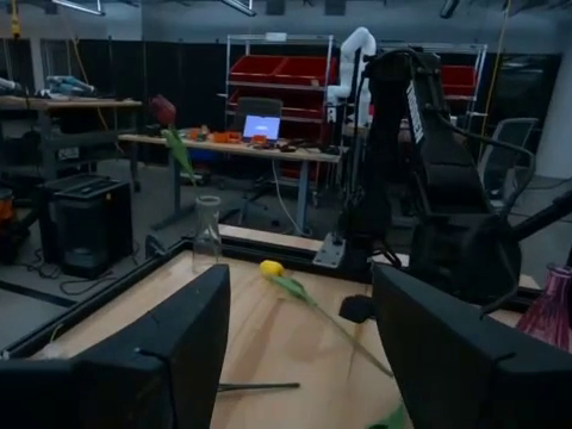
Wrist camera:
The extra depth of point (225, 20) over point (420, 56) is 429.4 cm.
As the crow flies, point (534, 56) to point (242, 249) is 489.3 cm.
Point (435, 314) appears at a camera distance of 7.6 cm.
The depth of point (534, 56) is 436.1 cm.
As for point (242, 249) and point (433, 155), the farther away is point (242, 249).
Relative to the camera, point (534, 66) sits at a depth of 436.9 cm.
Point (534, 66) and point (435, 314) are 535.5 cm apart.
